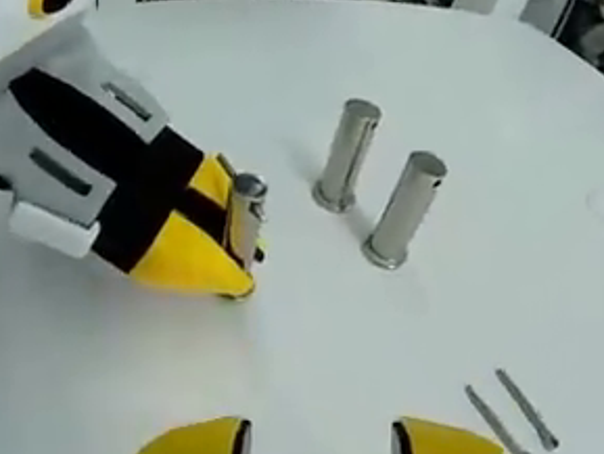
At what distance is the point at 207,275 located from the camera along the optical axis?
0.163 m

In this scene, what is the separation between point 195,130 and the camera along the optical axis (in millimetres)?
287

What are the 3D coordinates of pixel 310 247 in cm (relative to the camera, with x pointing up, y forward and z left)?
(-1.1, 23.6, -0.5)

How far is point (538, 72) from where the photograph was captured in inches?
23.02

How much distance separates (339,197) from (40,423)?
197 mm

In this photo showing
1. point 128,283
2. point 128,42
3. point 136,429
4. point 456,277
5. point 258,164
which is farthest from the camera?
point 128,42

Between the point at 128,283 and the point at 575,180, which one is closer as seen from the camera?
the point at 128,283

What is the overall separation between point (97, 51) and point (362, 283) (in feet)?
0.559

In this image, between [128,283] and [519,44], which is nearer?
[128,283]

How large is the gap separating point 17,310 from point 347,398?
154mm

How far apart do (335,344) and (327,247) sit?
59 millimetres

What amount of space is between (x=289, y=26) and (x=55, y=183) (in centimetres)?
39.4

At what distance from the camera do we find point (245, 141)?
0.950 feet

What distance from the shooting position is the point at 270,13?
0.475 m

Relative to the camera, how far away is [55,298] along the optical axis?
179 millimetres

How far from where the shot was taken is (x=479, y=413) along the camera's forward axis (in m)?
0.184

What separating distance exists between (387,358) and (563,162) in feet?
1.046

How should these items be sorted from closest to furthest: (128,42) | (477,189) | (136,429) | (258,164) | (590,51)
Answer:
(136,429) < (258,164) < (477,189) < (128,42) < (590,51)

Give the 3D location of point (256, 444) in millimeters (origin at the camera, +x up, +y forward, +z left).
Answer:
(-85, 157, 18)

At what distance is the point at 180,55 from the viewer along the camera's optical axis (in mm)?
360

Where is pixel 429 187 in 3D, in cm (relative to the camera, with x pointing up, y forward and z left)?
(1.9, 20.2, -6.0)

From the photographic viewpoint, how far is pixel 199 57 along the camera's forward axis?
1.190 ft

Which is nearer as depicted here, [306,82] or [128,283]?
[128,283]
